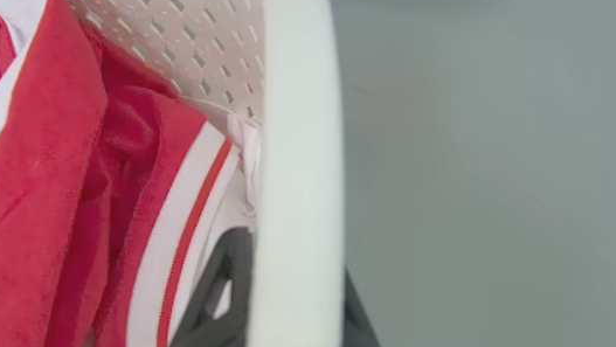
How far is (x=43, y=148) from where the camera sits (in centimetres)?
16.7

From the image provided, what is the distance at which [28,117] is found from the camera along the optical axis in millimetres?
166

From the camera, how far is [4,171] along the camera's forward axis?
15.8cm

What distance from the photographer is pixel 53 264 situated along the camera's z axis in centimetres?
16.0

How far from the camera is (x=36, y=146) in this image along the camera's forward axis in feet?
0.543

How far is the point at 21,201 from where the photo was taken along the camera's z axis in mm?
160

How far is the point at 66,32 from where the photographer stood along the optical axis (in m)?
0.180

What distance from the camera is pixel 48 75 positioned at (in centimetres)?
17.2

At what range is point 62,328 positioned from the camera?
0.166m
